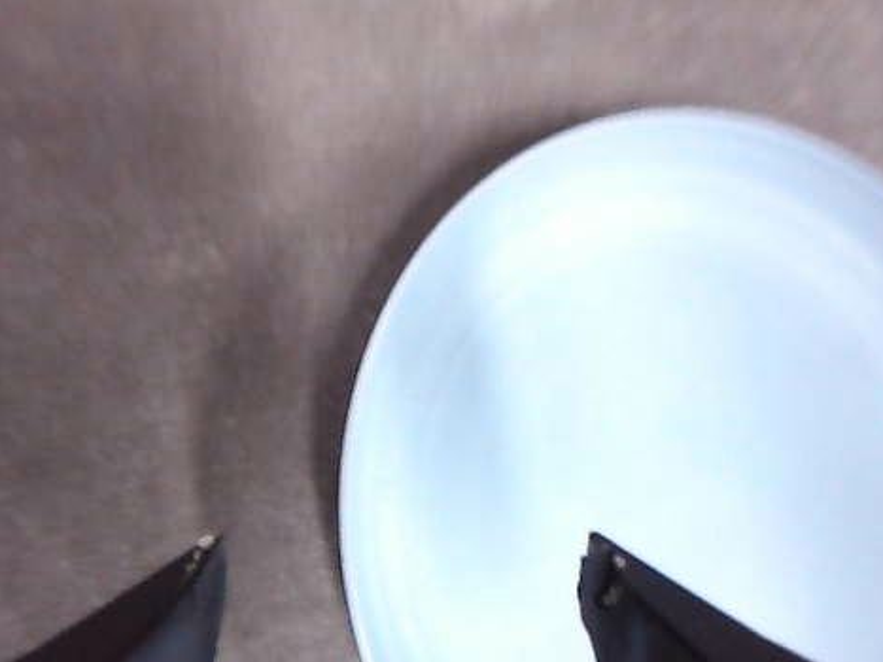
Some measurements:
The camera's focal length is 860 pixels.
For the tool tip to get to the plate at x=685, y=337, move it 0.079 metres to the right, 0.001 metres up and 0.116 metres forward.
